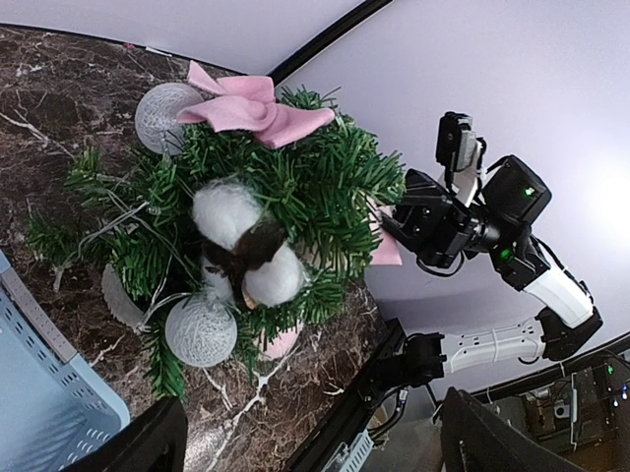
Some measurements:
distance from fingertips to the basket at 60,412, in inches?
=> 10.6 inches
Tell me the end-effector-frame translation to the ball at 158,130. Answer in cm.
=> 9.4 centimetres left / 7.1 centimetres up / 13.4 centimetres forward
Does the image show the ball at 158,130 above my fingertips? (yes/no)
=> Yes
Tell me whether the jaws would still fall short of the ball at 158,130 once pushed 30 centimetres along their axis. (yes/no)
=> No
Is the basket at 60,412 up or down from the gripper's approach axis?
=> Down
